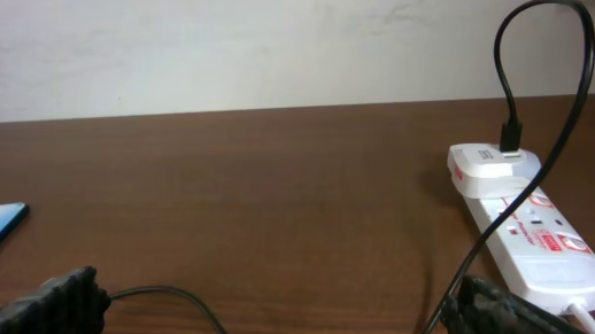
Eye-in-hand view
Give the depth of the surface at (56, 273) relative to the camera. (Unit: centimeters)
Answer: Roughly 33.6cm.
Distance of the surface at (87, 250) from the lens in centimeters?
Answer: The surface at (87, 250) sits about 35.8cm away.
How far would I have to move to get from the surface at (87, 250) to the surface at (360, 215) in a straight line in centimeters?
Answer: Around 27.2cm.
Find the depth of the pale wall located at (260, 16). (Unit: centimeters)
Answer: It's roughly 54.8cm from the lens.
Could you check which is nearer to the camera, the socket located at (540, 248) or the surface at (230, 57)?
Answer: The socket located at (540, 248).
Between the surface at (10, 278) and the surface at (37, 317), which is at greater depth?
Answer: The surface at (10, 278) is further.
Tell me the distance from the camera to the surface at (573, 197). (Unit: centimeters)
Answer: Looks like 38.3cm.
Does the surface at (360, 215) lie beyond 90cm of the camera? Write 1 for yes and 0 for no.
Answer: 0
